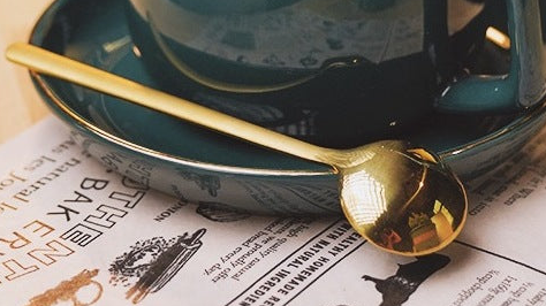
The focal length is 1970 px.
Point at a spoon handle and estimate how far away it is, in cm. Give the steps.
Pixel: (161, 102)
Opposite edges: (7, 50), (334, 160)
Size in pixels = sqrt((334 - 7)^2 + (160 - 50)^2) = 345 px
True size ≈ 9.2 cm
Distance from the camera = focal length * true size / size in pixels = 1970 * 9.2 / 345 = 52.5 cm
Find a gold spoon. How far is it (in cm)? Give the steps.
Pixel: (365, 174)
Opposite edges: (9, 46), (465, 219)
Size in pixels = sqrt((465 - 9)^2 + (219 - 46)^2) = 488 px
True size ≈ 12.3 cm
Distance from the camera = focal length * true size / size in pixels = 1970 * 12.3 / 488 = 49.7 cm
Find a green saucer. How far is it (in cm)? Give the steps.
Pixel: (229, 157)
Opposite edges: (36, 88), (529, 138)
Size in pixels = sqrt((529 - 36)^2 + (138 - 88)^2) = 496 px
True size ≈ 13.2 cm
Distance from the camera = focal length * true size / size in pixels = 1970 * 13.2 / 496 = 52.4 cm
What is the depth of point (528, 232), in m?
0.514
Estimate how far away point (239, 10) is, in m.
0.509
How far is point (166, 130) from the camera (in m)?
0.536
